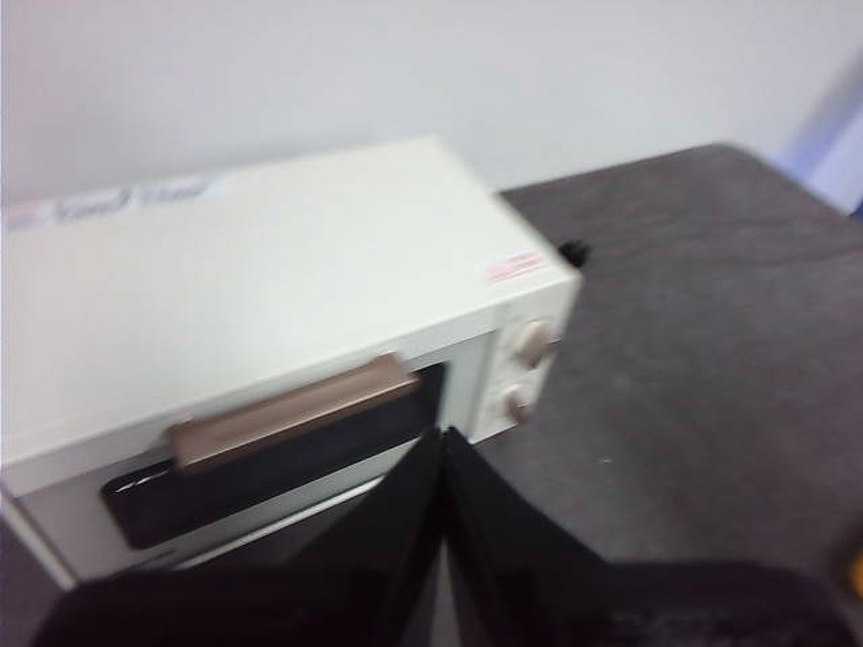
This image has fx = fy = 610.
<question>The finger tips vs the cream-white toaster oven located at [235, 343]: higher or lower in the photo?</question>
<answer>lower</answer>
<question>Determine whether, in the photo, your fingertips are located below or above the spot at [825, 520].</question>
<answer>above</answer>
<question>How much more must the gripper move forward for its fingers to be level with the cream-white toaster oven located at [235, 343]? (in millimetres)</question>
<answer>211 millimetres</answer>
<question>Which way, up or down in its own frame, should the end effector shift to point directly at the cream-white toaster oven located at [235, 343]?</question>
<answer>down</answer>
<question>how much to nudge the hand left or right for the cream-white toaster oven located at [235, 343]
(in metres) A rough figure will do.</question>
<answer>left 0.12 metres</answer>
